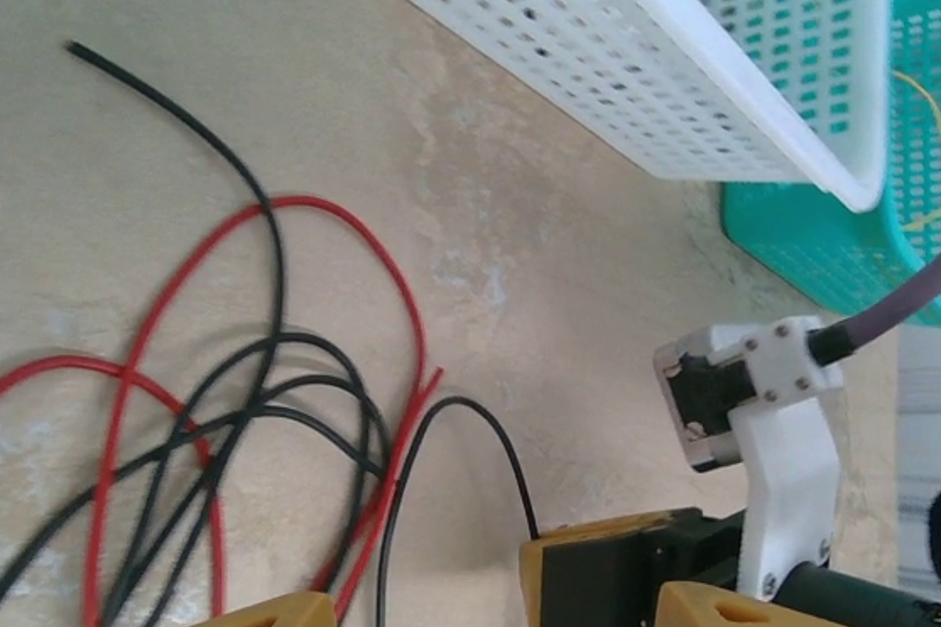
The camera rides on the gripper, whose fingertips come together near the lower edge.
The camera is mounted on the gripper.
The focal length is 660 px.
gripper pushed 40 cm where it points... still short of the white basket near 749,81?
No

From where this photo was taken, how far away is the teal basket near 847,259?
38.0 cm

how far left-right is the teal basket near 847,259 relative to the hand
20.8 cm to the right

How far must the end effector travel sideways and vertically to aim directly at the white basket near 749,81?
8.5 cm to the right, 6.4 cm up

